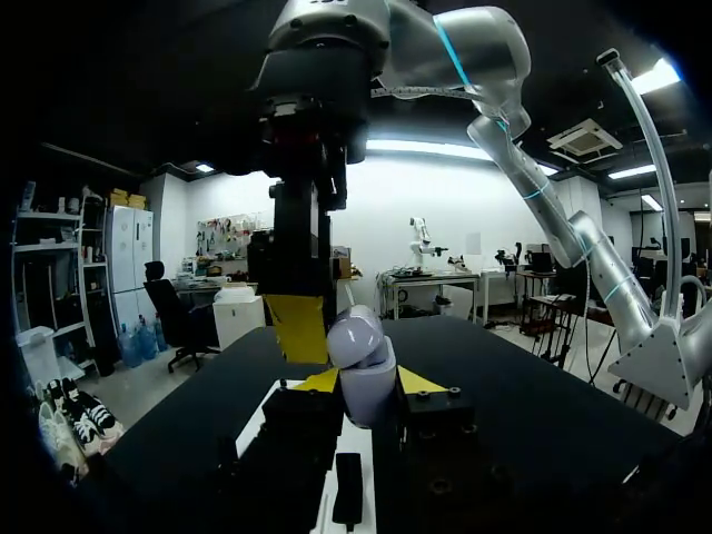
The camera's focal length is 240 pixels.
The z-distance from the camera to the case at <363, 357> is 0.1 metres.
The estimated depth of the spot at pixel <244, 198> from the camera is 3.0 metres.
As the crow flies, the case at <363, 357> to the spot at pixel <253, 215> is 3.5 metres.
The camera is separated from the spot at pixel <221, 263> by 2.9 metres.
The spot at pixel <253, 215> has a depth from the camera of 3.0 metres.
Seen from the camera, the spot at pixel <366, 278> lies at a depth of 3.1 metres.
Measured from the camera, the spot at pixel <363, 169> is 3.1 metres away.
